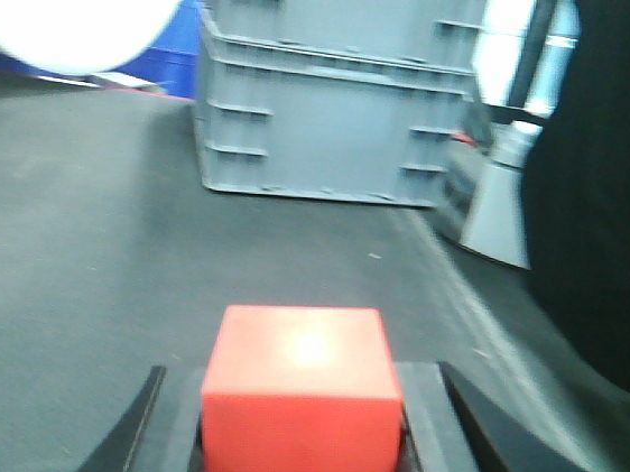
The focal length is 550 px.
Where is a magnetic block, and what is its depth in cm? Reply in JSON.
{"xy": [299, 426], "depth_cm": 9.1}
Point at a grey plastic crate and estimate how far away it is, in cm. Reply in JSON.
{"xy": [329, 111], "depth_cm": 87.4}
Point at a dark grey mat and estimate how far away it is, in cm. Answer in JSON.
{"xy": [68, 247], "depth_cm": 66.2}
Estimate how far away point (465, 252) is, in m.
0.820
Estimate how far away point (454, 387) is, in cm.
9.9
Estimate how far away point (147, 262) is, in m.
0.661
